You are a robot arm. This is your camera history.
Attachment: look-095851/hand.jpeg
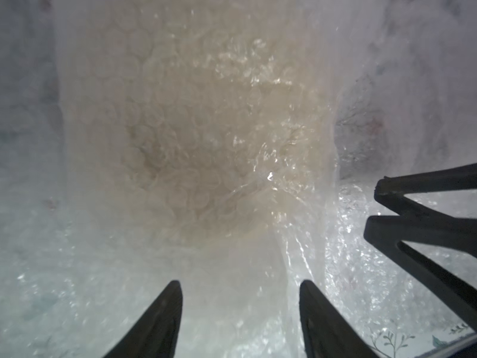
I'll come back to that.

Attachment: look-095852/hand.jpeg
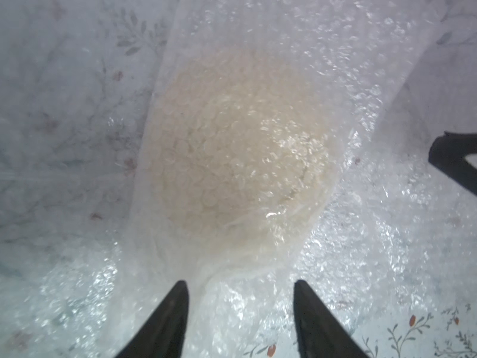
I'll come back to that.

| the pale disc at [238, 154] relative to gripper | 0.7 cm to the left / 3.1 cm up / 8.9 cm forward. |
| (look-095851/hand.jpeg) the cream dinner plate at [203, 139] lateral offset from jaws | 2.6 cm to the left. |
